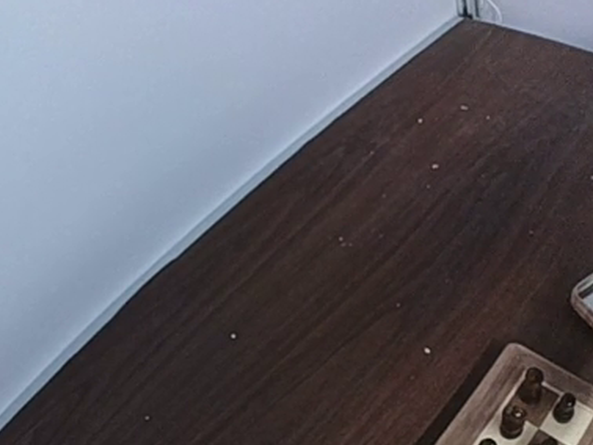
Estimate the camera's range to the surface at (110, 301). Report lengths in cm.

about 56.6 cm

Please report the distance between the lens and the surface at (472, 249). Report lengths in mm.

about 474 mm

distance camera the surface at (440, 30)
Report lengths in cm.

about 77.7 cm

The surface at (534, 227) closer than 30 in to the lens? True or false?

true

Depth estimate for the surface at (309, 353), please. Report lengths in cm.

about 44.6 cm

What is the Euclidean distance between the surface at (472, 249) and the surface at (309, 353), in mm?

about 179 mm

